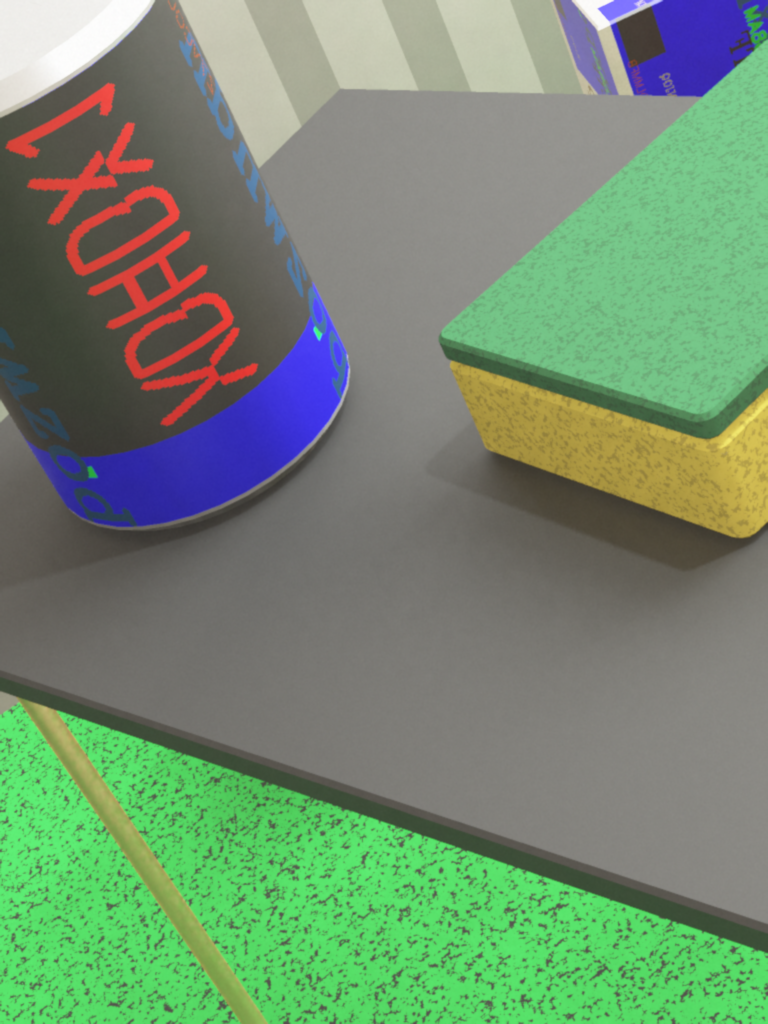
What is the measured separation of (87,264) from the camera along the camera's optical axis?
0.397 metres

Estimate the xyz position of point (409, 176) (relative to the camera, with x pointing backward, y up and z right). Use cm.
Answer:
(-52.6, 8.8, 0.7)

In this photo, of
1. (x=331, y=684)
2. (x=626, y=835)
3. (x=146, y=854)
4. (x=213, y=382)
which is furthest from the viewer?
(x=146, y=854)

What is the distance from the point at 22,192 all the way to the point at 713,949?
352mm

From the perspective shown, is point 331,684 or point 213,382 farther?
point 213,382

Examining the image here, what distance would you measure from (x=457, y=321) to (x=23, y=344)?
0.292ft

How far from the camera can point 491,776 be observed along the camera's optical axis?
351 mm

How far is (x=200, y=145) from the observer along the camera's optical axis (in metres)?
0.404

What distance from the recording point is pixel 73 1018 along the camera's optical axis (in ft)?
2.298

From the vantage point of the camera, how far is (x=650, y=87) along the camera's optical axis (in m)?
0.654

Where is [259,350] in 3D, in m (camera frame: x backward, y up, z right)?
(-0.425, 0.034, -0.026)

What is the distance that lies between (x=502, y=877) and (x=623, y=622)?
12.79 inches

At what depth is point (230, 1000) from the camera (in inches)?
22.13

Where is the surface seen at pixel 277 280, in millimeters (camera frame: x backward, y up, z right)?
(-427, 49, -23)

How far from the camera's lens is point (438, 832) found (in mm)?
351

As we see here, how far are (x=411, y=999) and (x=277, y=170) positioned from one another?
27.3 cm

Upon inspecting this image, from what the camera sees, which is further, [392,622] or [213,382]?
[213,382]

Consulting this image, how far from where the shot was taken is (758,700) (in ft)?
1.119

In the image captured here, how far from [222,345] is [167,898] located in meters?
0.183

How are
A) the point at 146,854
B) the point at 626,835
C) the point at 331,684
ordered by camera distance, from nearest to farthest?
1. the point at 626,835
2. the point at 331,684
3. the point at 146,854

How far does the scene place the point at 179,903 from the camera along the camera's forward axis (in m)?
0.539

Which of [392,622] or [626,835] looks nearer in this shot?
[626,835]

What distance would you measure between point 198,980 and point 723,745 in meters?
0.395
